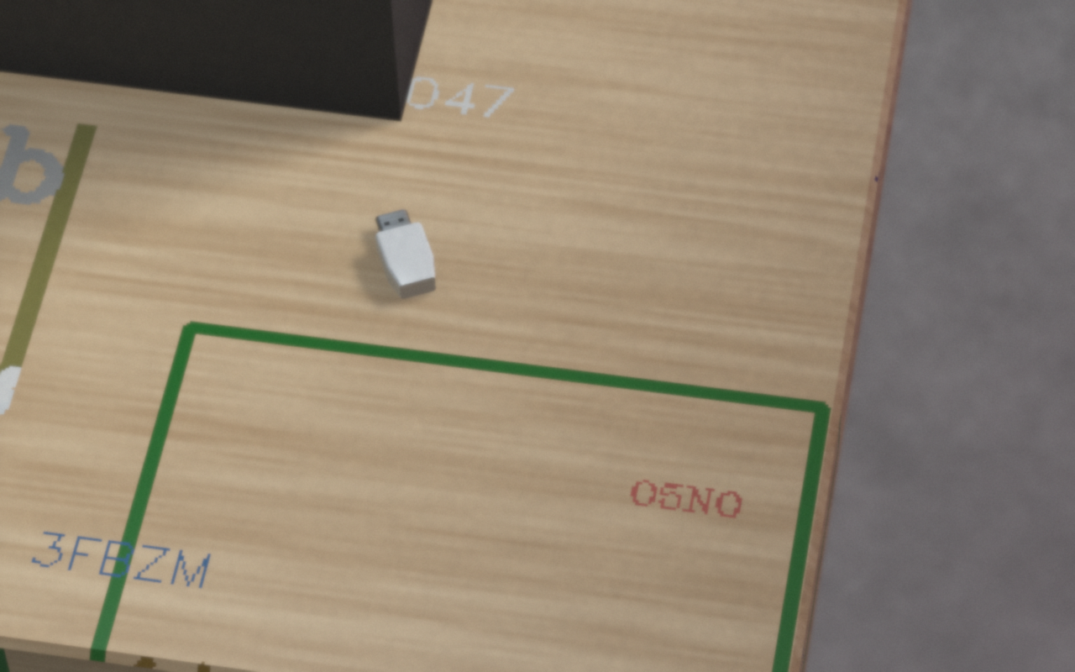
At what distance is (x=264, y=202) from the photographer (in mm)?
987

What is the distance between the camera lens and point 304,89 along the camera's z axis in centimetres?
99.8

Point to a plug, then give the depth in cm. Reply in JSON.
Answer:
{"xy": [405, 254], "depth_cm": 96.6}

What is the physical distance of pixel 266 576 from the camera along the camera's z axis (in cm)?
92.0

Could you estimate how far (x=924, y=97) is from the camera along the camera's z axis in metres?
2.02

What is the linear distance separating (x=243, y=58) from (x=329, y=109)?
26 millimetres

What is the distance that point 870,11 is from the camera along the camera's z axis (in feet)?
3.35

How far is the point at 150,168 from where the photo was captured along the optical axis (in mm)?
995

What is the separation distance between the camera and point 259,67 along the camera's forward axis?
3.263 feet

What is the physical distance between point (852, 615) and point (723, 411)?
0.91 metres

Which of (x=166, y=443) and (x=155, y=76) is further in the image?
(x=155, y=76)

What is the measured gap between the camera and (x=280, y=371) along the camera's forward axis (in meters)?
0.96

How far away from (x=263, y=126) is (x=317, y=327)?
0.07 metres

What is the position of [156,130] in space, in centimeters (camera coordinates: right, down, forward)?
(-9.7, -5.2, 100.2)

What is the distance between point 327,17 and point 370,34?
0.038 feet

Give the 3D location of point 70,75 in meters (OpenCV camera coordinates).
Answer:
(-0.120, -0.067, 1.011)
